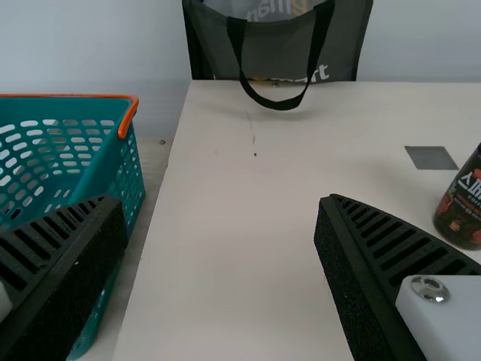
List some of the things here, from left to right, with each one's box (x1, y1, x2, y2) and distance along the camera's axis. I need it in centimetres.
- teal plastic basket: [0, 95, 144, 359], 54.7 cm
- black tote bag: [183, 0, 372, 111], 42.5 cm
- gray square: [405, 146, 458, 170], 43.2 cm
- dark brown bottle: [434, 144, 481, 250], 30.8 cm

